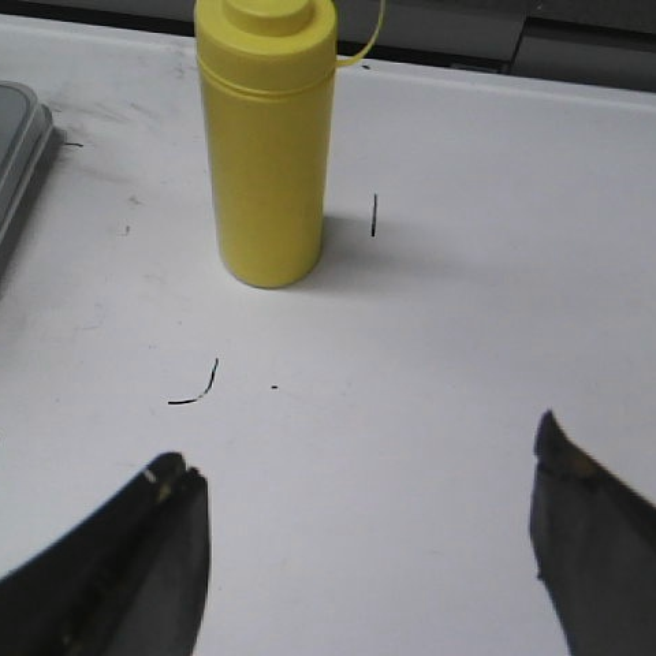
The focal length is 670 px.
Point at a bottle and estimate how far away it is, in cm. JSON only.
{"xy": [267, 51], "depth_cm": 27.3}
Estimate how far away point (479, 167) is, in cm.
48.3
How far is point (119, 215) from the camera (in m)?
0.427
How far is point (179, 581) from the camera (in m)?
0.101
